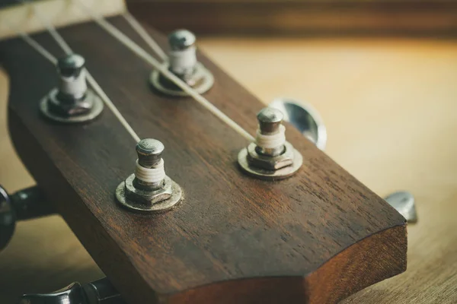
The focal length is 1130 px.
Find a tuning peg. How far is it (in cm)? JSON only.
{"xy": [148, 182], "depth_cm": 23.9}
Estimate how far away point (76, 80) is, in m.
0.274
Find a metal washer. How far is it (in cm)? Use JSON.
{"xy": [153, 206], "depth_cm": 23.9}
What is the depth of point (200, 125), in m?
0.272
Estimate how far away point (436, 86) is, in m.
0.358
